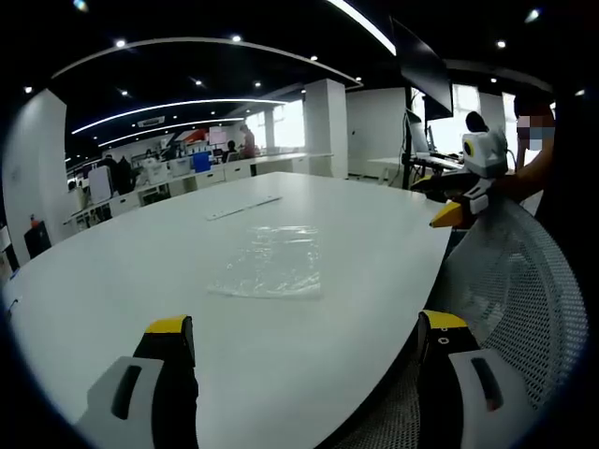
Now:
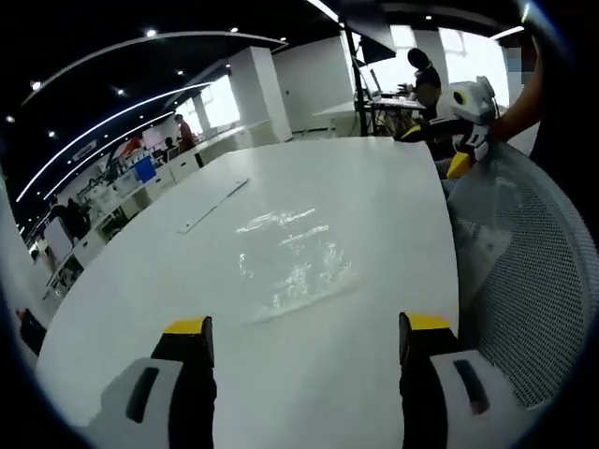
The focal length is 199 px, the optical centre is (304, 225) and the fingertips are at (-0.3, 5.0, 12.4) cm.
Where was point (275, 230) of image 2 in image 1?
[281, 239]
